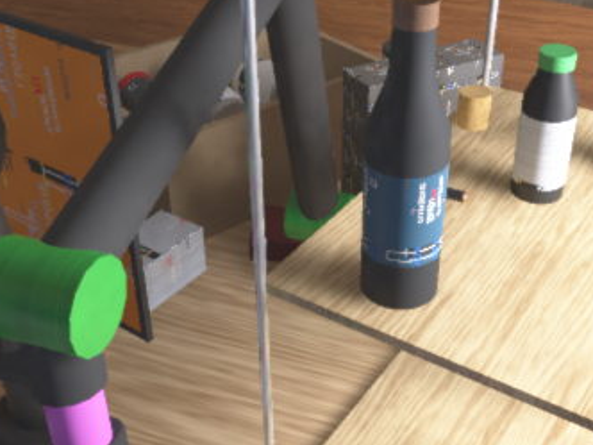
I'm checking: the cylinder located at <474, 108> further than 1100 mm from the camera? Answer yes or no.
no
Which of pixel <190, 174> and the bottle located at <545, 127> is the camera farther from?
pixel <190, 174>
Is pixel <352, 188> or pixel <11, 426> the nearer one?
pixel <11, 426>
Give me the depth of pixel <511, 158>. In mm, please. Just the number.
823
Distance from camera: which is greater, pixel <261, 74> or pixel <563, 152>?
pixel <261, 74>
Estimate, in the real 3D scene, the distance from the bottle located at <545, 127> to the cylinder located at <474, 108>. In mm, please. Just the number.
150
